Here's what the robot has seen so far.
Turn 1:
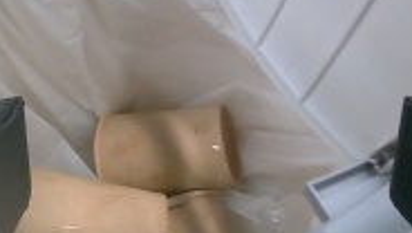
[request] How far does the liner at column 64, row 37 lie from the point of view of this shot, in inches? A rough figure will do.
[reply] 10 inches
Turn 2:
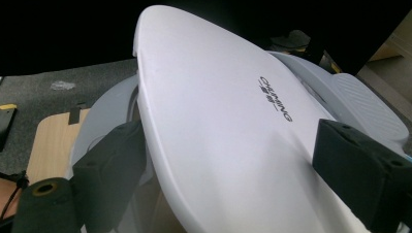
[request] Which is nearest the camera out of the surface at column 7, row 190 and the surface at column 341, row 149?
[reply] the surface at column 341, row 149
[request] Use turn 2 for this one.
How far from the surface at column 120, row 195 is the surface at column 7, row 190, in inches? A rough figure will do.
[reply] 12 inches
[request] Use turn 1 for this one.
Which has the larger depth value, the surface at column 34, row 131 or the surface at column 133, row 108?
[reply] the surface at column 133, row 108
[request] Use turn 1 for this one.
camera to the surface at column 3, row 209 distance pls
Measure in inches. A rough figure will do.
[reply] 3 inches
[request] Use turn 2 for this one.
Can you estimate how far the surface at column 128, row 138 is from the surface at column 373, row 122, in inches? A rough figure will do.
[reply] 6 inches
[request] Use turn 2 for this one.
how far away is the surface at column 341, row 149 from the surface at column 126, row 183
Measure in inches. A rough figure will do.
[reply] 3 inches
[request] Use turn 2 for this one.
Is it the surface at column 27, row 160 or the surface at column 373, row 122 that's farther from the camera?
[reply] the surface at column 27, row 160
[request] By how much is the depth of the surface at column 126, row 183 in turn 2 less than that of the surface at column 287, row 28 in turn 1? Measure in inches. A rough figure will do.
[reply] 4 inches
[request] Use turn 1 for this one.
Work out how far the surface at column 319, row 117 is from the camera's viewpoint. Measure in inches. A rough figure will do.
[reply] 7 inches
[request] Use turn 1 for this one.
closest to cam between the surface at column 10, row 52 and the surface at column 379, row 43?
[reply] the surface at column 379, row 43
